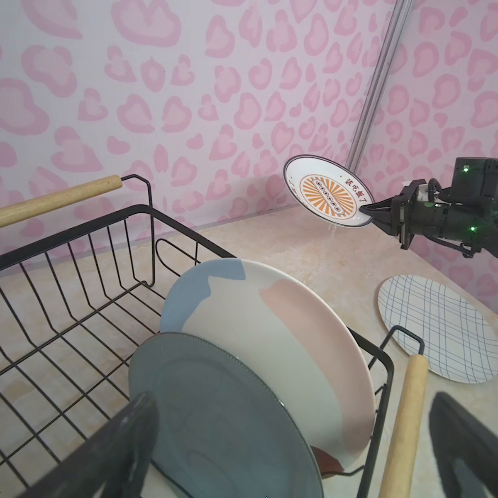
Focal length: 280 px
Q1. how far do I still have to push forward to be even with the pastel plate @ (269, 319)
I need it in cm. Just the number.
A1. 14.8

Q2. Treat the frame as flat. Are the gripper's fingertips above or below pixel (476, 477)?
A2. above

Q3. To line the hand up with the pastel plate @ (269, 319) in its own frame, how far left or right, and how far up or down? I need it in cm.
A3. 1.8 left / 8.7 down

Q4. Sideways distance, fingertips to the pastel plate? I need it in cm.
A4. 1.8 left

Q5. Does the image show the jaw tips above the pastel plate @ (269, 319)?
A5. no

